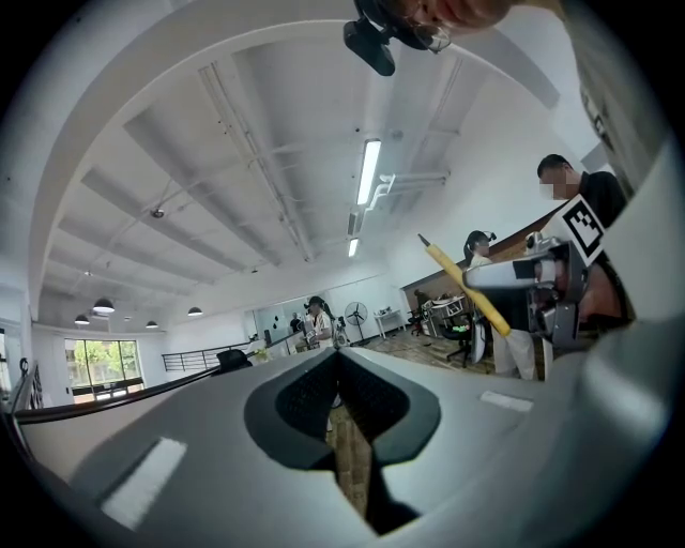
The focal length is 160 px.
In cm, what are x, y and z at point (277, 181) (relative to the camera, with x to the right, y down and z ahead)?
(-99.2, -146.8, 227.8)

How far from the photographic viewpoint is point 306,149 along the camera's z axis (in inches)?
79.71

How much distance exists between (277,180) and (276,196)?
317 mm

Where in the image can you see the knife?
(488, 308)

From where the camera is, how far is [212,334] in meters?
5.047

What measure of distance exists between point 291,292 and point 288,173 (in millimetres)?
4212

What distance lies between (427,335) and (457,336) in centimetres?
217.6

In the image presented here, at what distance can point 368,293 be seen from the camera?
582.9cm

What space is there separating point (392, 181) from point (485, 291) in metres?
2.508

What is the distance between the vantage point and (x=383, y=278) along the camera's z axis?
5988mm

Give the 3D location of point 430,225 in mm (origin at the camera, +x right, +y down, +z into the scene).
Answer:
(2056, -1098, 3318)

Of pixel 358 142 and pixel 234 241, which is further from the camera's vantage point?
pixel 234 241

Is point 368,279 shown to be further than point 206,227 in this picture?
Yes

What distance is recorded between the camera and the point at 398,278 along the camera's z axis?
575.1 cm

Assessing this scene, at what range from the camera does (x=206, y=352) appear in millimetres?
4958

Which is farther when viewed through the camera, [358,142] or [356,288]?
[356,288]

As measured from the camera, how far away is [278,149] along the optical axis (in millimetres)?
1830

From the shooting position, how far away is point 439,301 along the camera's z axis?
3247mm
